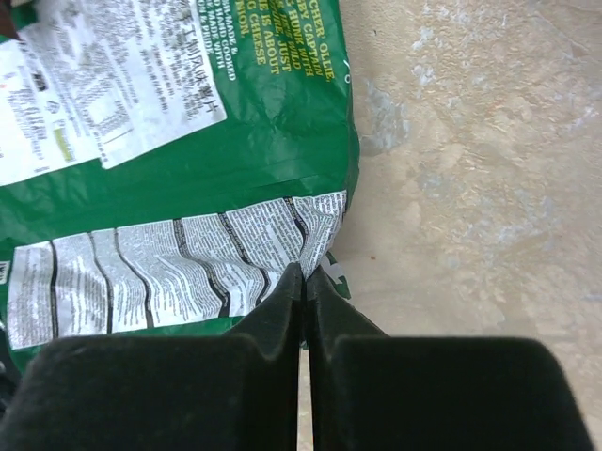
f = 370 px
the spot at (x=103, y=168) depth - 181 mm
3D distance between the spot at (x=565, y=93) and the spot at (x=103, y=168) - 209 mm
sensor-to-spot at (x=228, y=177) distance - 161 mm
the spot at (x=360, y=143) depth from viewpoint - 170 mm
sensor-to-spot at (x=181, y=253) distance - 184 mm
